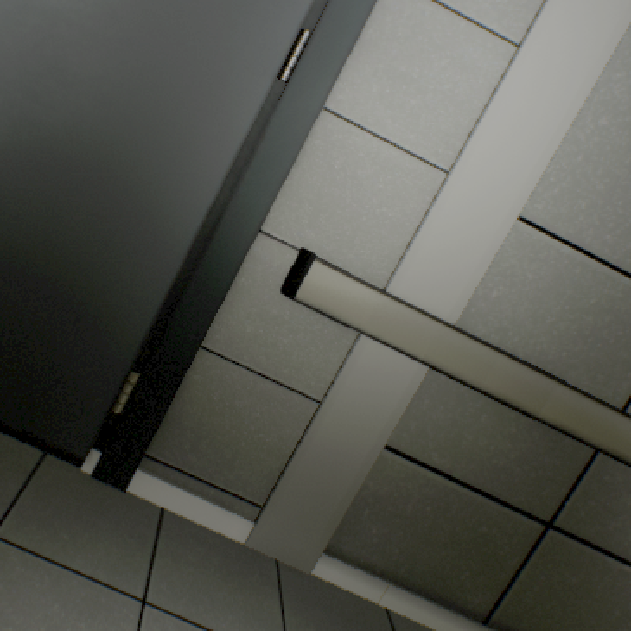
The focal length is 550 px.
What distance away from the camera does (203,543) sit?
2147mm

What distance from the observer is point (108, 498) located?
2.06m

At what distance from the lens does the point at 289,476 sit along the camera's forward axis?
223 cm

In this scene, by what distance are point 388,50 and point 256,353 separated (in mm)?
1185

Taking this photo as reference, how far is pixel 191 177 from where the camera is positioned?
1.88m

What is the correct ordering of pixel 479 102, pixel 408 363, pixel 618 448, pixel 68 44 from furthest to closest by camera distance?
pixel 618 448 → pixel 408 363 → pixel 479 102 → pixel 68 44

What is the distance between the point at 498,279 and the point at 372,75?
88 centimetres

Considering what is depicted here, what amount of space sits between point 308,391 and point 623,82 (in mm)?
1580

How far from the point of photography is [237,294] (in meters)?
2.04

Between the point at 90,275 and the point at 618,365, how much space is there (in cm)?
202

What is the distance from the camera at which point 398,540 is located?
7.90ft

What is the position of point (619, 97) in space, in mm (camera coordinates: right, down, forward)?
(1061, -785, 2059)

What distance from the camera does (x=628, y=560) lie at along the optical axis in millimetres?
2578

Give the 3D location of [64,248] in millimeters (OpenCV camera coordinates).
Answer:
(-908, -244, 1874)

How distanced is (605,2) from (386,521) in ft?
6.75

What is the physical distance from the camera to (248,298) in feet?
6.71

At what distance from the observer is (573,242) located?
2180 mm

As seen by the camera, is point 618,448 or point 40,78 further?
point 618,448

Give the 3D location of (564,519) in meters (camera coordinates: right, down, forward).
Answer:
(0.96, 0.79, 2.49)

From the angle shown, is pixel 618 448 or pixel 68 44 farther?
pixel 618 448

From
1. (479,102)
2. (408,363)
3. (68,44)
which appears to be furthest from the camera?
(408,363)

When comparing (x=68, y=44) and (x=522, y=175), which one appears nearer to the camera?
(x=68, y=44)

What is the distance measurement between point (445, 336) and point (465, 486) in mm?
653
